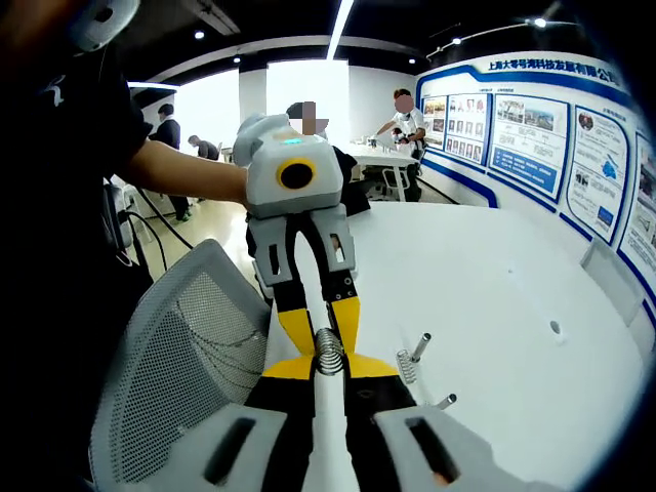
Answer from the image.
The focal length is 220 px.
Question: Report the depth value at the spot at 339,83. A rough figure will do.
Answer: approx. 11 ft

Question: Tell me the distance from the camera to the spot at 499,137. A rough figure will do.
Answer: approx. 6 ft

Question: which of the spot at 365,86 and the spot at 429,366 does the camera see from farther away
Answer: the spot at 365,86

